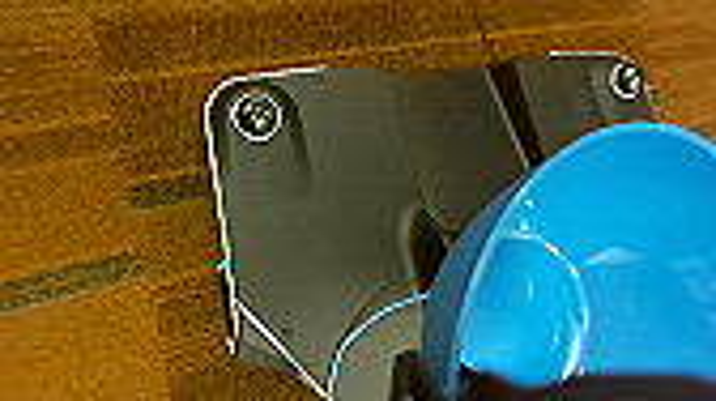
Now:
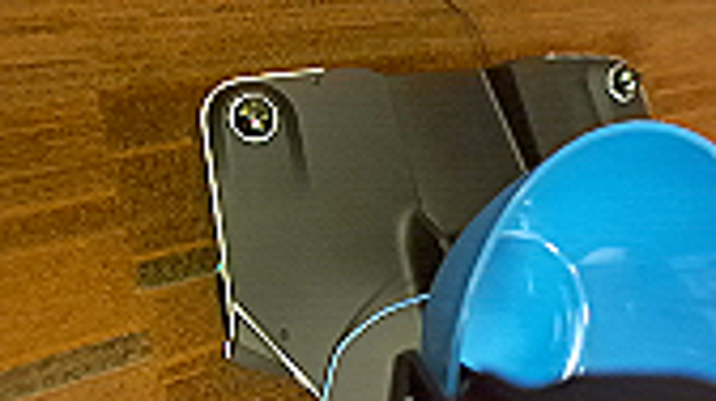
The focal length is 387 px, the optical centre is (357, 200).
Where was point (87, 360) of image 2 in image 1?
[80, 277]
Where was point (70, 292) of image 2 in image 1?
[63, 210]
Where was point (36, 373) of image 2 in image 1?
[31, 286]
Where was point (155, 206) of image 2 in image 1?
[148, 131]
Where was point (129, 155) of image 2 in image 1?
[125, 82]
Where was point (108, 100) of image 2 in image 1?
[103, 27]
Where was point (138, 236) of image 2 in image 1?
[130, 159]
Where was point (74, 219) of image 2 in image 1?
[68, 140]
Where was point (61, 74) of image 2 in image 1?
[55, 1]
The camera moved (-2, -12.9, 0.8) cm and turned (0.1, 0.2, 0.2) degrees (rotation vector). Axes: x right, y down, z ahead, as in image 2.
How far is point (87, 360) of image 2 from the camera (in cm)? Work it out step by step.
Match in image 1: (80, 277)
Lens distortion: small
Corrected for the turn = (80, 277) rotated by (-0.1, -0.2, -0.2) degrees = (78, 279)
Disparity in y = 279 - 360 = -81 px
Pixels from centre = 279 - 200 = 79 px
Depth = (focal length · move down - pixels from centre · move ahead) / disparity = (387 · (-12.9) - 79 · 0.8) / (-81) = (-4992.3 - 63.2) / (-81) = -5055.5 / (-81) = 62.4 cm
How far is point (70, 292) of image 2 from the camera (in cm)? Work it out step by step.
Match in image 1: (63, 210)
Lens distortion: small
Corrected for the turn = (63, 210) rotated by (-0.1, -0.2, -0.2) degrees = (61, 212)
Disparity in y = 212 - 292 = -80 px
Pixels from centre = 212 - 200 = 12 px
Depth = (focal length · move down - pixels from centre · move ahead) / disparity = (387 · (-12.9) - 12 · 0.8) / (-80) = (-4992.3 - 9.6) / (-80) = -5001.9 / (-80) = 62.5 cm
